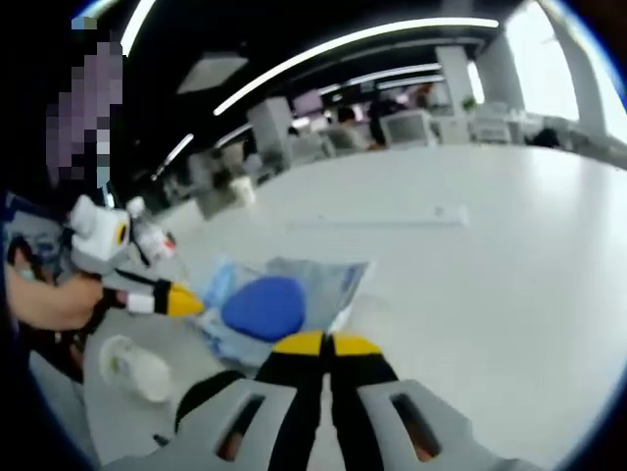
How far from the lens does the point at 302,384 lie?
0.064 meters

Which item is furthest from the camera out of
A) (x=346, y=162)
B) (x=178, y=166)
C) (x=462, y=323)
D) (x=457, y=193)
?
(x=178, y=166)

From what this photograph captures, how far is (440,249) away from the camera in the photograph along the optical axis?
207 millimetres

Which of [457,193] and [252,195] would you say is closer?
[457,193]

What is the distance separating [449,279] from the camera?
0.555 feet

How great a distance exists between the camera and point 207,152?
159.60 inches

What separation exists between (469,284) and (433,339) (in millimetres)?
67

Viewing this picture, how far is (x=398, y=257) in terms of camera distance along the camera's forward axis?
8.71 inches

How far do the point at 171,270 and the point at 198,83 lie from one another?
3.573m

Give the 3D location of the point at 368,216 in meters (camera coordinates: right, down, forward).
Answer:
(0.074, -0.037, 0.326)

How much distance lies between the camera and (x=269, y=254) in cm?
31.4

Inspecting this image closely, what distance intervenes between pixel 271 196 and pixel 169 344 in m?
0.530

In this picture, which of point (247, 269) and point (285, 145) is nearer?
point (247, 269)

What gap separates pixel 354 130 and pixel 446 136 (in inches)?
50.83

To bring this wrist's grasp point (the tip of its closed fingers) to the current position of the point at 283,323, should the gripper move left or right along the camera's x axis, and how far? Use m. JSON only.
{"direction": "left", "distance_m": 0.043}

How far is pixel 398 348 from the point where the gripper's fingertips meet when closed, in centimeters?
5.2

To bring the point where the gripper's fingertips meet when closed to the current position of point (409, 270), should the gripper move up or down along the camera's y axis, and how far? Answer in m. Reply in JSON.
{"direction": "up", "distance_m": 0.024}

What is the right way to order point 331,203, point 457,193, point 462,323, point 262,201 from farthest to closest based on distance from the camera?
point 262,201
point 331,203
point 457,193
point 462,323

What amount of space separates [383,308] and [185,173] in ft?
17.217

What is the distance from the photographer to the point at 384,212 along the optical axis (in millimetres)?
321

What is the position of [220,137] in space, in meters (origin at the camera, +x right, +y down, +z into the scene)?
(-2.393, -2.397, 4.051)

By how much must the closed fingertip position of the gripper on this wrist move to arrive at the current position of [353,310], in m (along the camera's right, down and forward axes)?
(0.016, 0.008, 0.052)

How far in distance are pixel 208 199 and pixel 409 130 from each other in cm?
425.6

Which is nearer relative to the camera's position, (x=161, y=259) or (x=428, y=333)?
(x=428, y=333)

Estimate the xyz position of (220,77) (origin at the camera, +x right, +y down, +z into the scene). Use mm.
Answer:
(-1666, -2665, 2315)

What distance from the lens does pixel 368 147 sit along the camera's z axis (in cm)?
205.4

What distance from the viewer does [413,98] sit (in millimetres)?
3593
